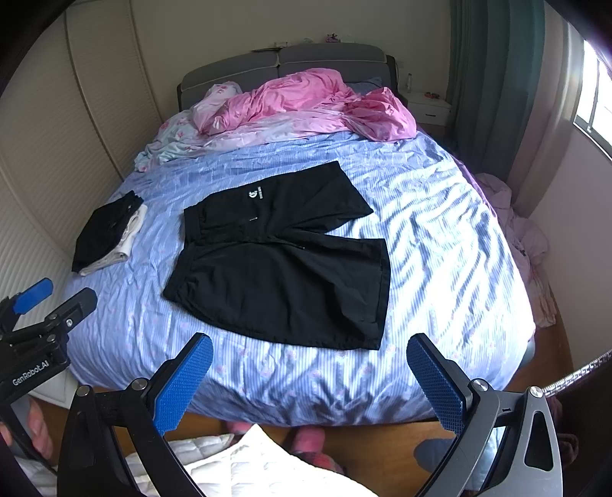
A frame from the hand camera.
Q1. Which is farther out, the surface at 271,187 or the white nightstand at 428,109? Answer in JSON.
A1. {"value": "white nightstand at 428,109"}

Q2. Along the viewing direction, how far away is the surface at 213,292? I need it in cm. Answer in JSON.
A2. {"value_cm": 50.4}

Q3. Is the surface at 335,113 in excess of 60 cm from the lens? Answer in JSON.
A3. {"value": true}

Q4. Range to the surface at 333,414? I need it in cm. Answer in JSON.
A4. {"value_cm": 47.9}

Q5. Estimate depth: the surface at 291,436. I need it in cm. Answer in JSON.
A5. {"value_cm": 73.1}

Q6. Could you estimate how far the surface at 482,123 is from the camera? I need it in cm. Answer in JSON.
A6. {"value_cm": 116.5}

